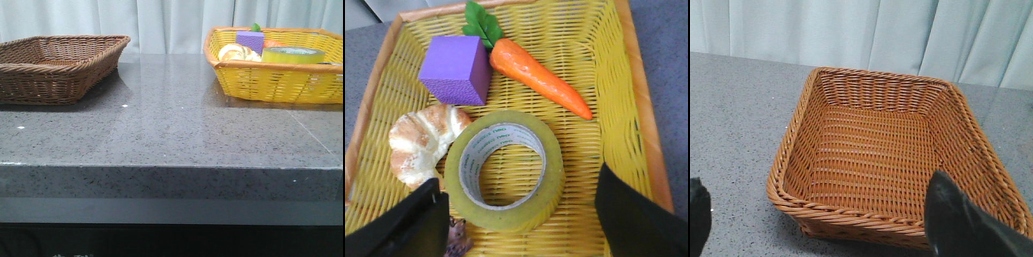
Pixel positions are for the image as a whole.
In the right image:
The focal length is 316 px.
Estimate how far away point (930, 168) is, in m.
0.418
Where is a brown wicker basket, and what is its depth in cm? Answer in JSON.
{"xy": [878, 150], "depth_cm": 44.7}
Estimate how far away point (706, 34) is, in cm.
70.5
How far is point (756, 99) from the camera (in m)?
0.564
